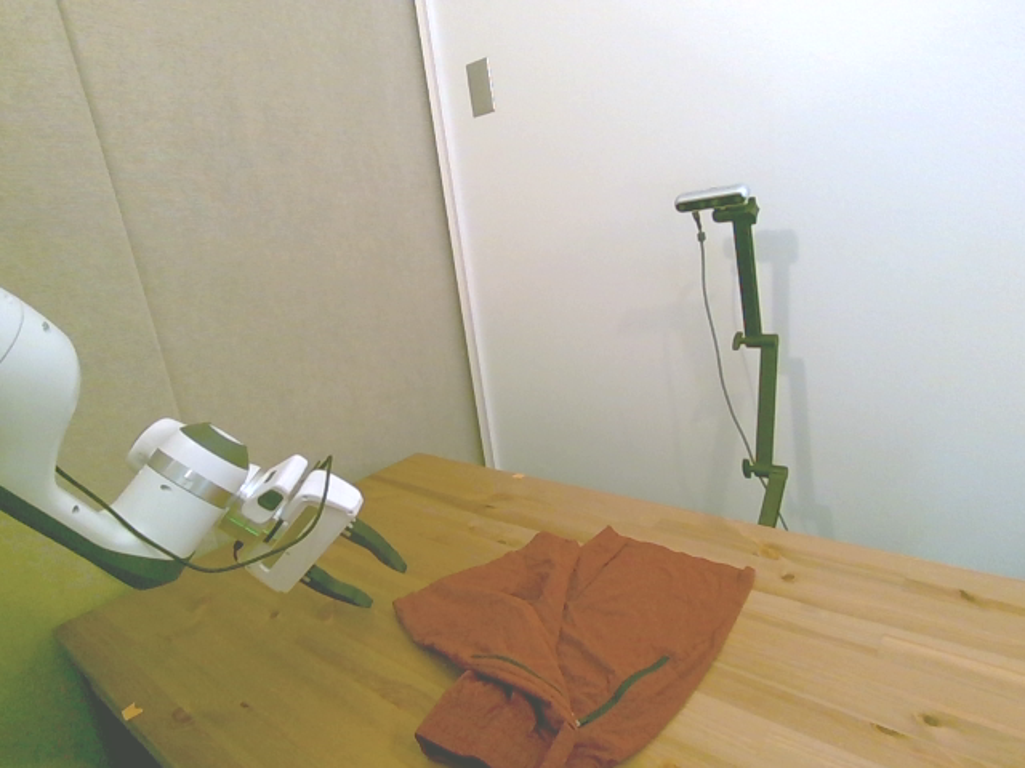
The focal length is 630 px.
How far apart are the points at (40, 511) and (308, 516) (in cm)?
28.3
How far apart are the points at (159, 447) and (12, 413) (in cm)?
19.6
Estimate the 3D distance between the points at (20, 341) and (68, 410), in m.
0.072
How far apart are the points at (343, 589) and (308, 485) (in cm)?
18.0
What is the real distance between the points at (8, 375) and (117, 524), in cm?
21.6
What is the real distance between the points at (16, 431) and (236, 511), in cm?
28.7
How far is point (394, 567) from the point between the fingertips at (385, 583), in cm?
4.9
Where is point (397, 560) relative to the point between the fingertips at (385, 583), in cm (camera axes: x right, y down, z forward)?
2.1, -3.7, -2.4
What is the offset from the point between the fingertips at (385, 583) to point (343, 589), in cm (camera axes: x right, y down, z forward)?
-5.6, 0.9, 0.2
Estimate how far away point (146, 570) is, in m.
0.629
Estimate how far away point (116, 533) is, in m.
0.612
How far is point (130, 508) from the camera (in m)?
0.635
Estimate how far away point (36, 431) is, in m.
0.501
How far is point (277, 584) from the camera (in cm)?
83.2
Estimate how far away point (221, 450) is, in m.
0.670
